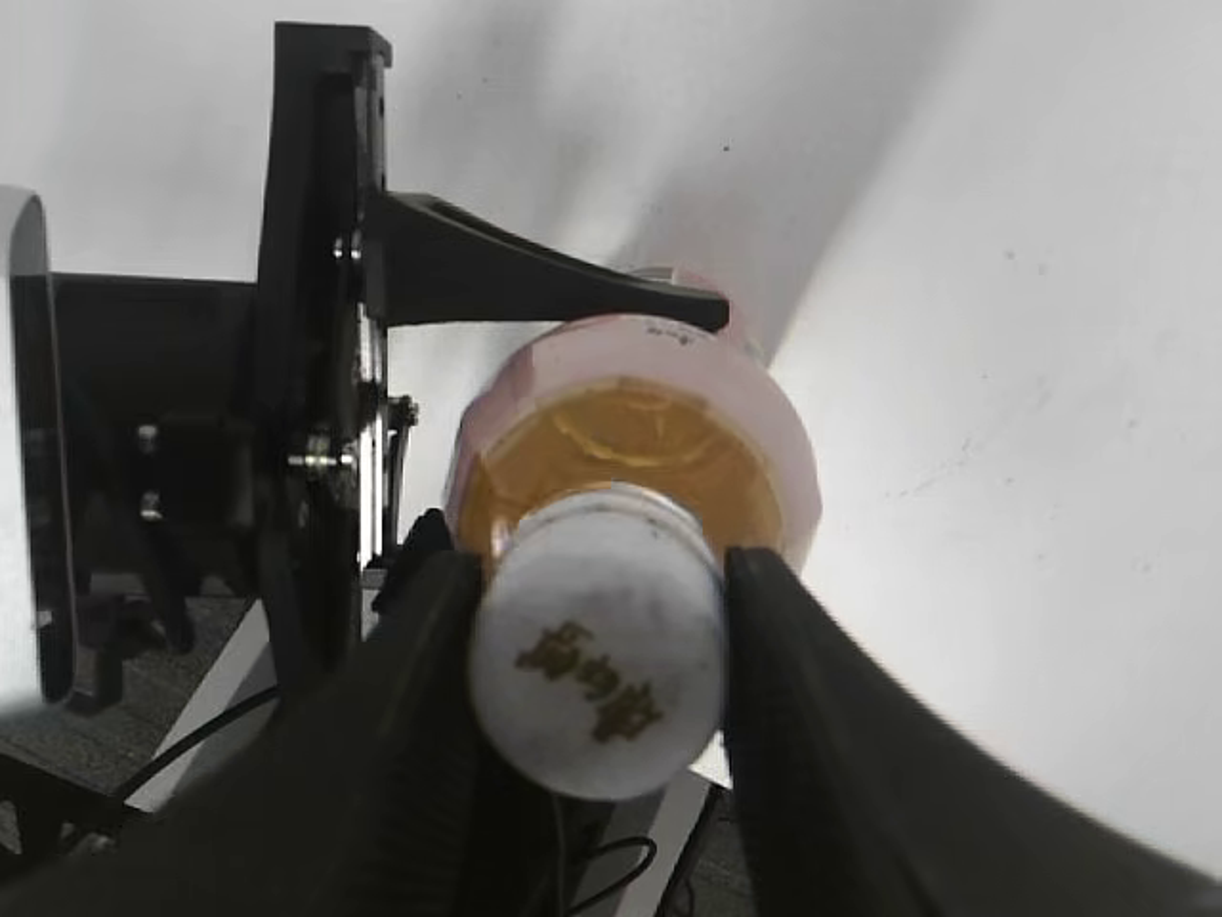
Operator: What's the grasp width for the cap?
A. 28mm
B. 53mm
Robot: A.
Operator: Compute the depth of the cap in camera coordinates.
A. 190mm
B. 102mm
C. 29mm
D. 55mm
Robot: B.
